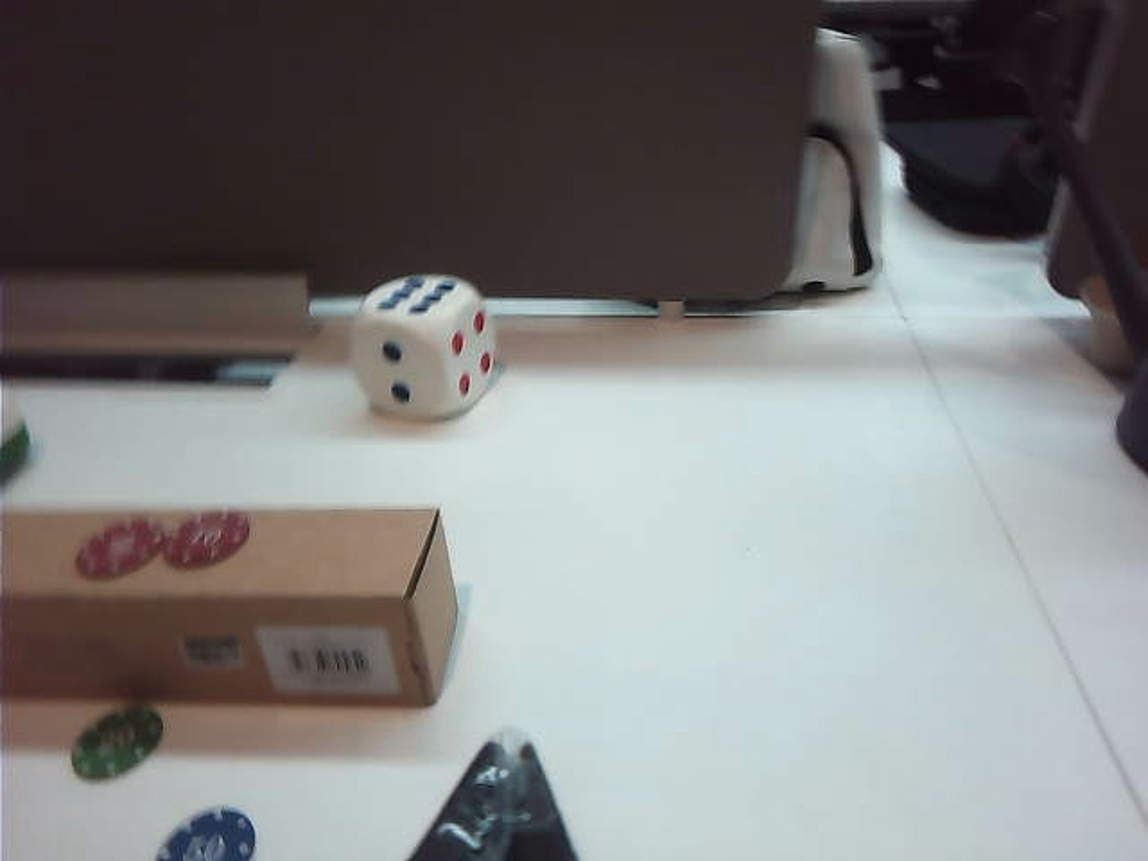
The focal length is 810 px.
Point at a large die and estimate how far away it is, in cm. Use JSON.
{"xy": [426, 347], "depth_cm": 56.7}
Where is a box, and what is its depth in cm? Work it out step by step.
Location: (217, 619)
Opposite edges: (228, 510), (228, 704)
Span in the image = 704 - 510 = 194 px
True span ≈ 9.2 cm
Depth = focal length * true span / span in the image = 810 * 9.2 / 194 = 38.4 cm
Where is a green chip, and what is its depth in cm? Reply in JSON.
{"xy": [117, 739], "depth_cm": 37.8}
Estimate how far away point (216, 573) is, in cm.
37.2
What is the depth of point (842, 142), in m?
0.71
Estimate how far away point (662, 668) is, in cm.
39.5
